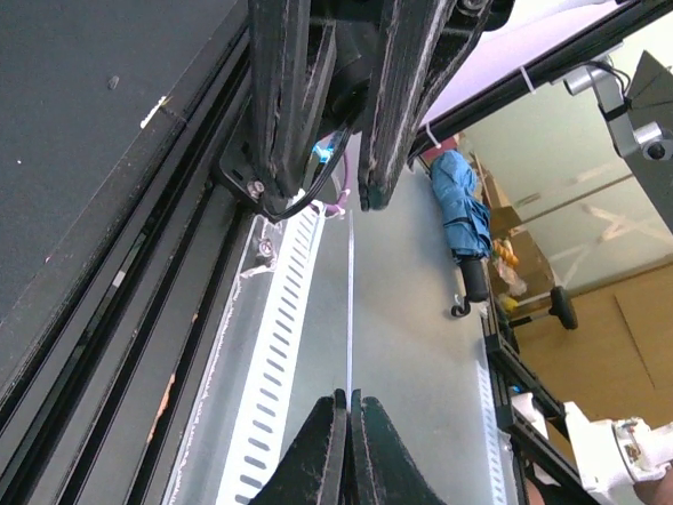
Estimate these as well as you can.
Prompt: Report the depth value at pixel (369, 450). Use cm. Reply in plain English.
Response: From where the picture was taken, pixel (369, 450) is about 6.6 cm away.

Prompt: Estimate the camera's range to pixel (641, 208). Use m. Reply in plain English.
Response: The z-distance from the camera to pixel (641, 208) is 3.107 m.

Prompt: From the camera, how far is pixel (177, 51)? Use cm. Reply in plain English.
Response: Seen from the camera, pixel (177, 51) lies at a depth of 36.9 cm.

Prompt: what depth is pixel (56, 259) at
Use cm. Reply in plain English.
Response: Looking through the camera, pixel (56, 259) is about 22.6 cm away.

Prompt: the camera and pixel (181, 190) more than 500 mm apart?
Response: No.

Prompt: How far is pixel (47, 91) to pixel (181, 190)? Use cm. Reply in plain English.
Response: distance from pixel (47, 91) to pixel (181, 190) is roughly 9.3 cm

